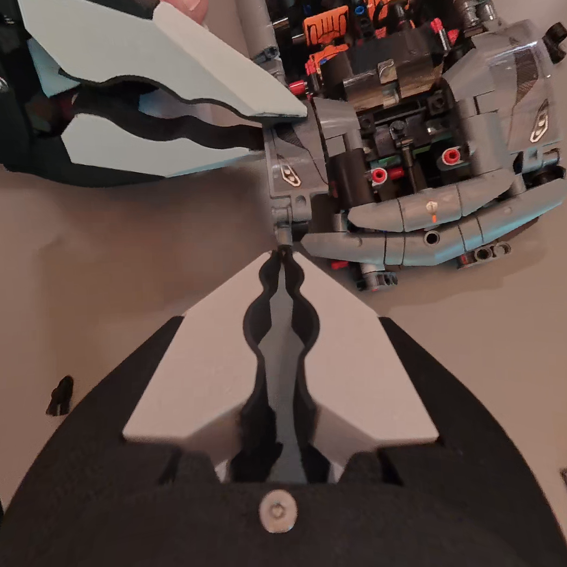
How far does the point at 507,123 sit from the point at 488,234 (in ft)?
0.146

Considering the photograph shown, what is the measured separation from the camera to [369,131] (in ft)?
0.471

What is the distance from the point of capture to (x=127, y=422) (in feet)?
0.215

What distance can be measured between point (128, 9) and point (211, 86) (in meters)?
0.032

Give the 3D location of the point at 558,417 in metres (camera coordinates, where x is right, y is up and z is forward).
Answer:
(0.124, -0.061, 0.148)

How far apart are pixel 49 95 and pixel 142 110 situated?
0.122 feet

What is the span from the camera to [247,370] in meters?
0.077

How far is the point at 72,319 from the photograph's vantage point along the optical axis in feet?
0.683

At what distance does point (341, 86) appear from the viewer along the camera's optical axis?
0.481ft

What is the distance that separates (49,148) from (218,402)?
0.142 meters

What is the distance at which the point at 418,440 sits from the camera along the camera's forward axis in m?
0.064

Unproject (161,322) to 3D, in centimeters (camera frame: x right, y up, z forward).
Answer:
(-7.3, -2.4, 19.6)

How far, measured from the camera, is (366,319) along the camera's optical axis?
0.309 ft

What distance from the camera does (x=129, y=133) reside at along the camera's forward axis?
0.137 m

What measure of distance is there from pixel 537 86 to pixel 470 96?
0.093 ft

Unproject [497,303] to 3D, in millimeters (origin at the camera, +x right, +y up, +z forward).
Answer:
(106, -10, 163)

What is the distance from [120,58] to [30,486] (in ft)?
0.426

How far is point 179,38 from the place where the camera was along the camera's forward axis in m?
0.113
